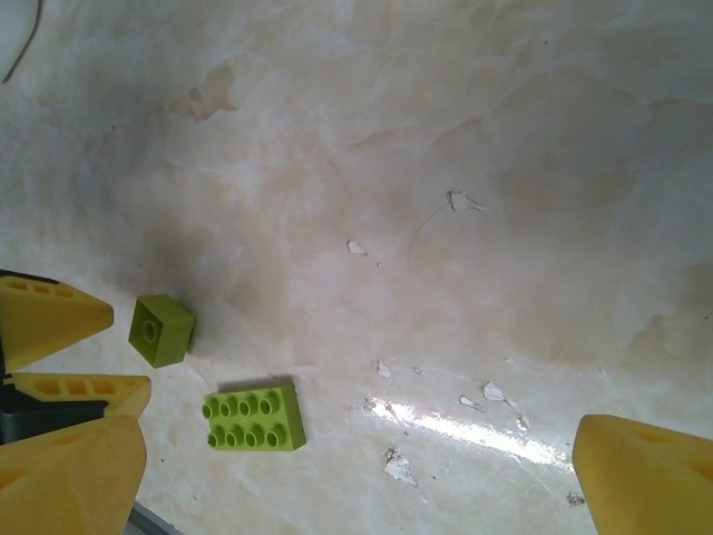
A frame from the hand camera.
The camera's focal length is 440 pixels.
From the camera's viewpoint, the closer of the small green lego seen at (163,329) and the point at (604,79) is the point at (604,79).
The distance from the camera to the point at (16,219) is 41.9 cm.
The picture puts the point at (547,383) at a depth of 15.2 cm.
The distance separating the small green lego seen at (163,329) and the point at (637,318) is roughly 22.5 cm.
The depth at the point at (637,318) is 13.5 cm.
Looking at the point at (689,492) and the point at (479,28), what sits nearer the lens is the point at (689,492).
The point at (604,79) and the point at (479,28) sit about 4.8 cm from each other.
